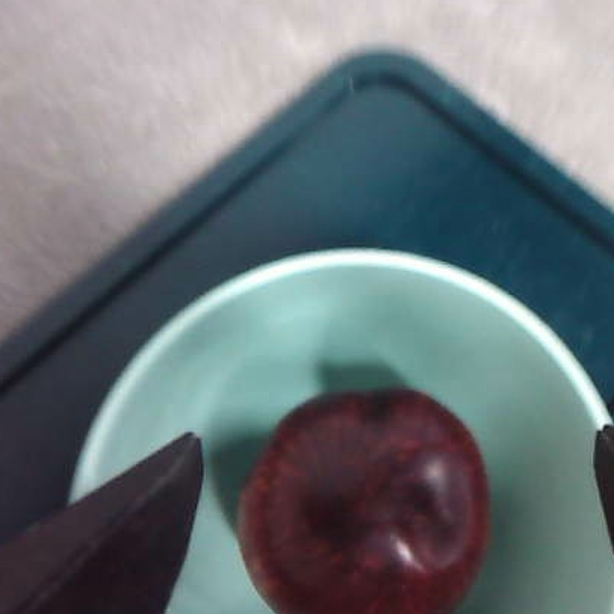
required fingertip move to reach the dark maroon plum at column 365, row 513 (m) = 0.009 left, 0.027 down and 0.016 forward
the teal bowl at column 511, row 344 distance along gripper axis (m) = 0.058
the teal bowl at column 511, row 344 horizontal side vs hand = right
